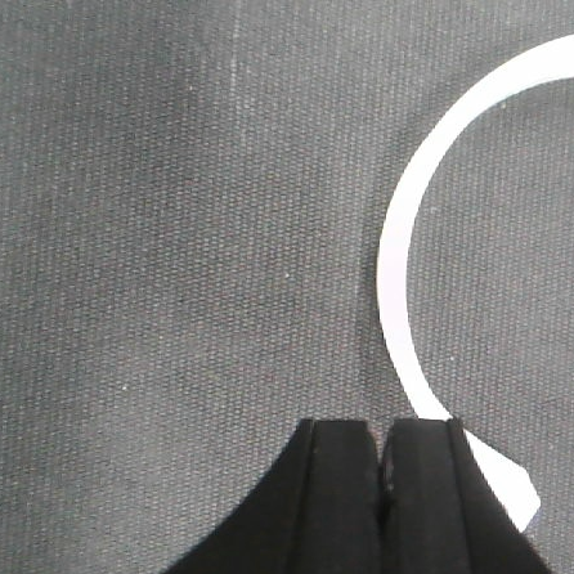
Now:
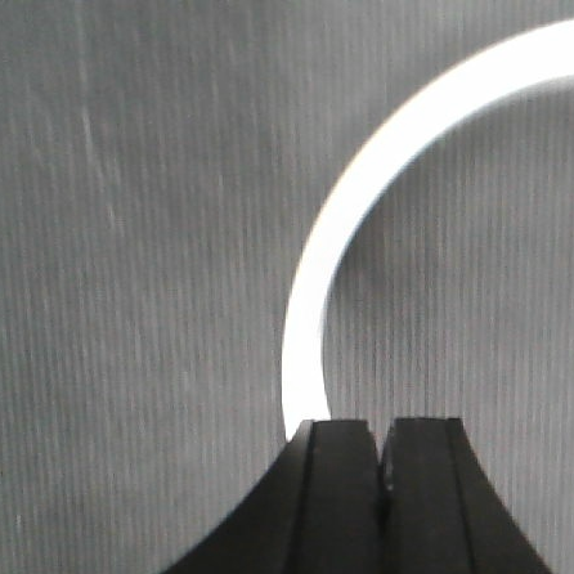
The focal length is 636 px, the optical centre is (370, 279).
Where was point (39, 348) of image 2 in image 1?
[170, 246]
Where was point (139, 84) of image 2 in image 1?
[279, 43]
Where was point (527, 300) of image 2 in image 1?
[561, 232]
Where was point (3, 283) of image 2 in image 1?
[148, 191]
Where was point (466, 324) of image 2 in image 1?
[515, 249]
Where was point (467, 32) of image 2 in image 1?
[526, 29]
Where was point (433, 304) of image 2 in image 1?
[490, 231]
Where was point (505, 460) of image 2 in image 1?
[540, 361]
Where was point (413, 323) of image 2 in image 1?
[474, 245]
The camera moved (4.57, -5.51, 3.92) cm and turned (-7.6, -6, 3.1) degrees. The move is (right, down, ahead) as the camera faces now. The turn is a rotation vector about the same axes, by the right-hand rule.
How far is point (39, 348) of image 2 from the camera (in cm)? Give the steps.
In image 1: (170, 246)
Lens distortion: small
Without the rotation = (170, 246) rotated by (7.6, 6, -3.1) degrees = (235, 171)
Shift in x = 235 − 39 = 196 px
Pixels from centre = 235 − 370 = -135 px
Depth = (focal length × move right − pixels from centre × move ahead) / shift = (636 × 4.57 − (-135) × 3.92) / 196 = (2906.52 − (-529.2)) / 196 = 3435.72 / 196 = 17.5 cm
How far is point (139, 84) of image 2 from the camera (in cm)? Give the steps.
In image 1: (279, 43)
Lens distortion: small
Without the rotation = (279, 43) rotated by (7.6, 6, -3.1) degrees = (327, -51)
Shift in x = 327 − 139 = 188 px
Pixels from centre = 327 − 370 = -43 px
Depth = (focal length × move right − pixels from centre × move ahead) / shift = (636 × 4.57 − (-43) × 3.92) / 188 = (2906.52 − (-168.56)) / 188 = 3075.08 / 188 = 16.4 cm
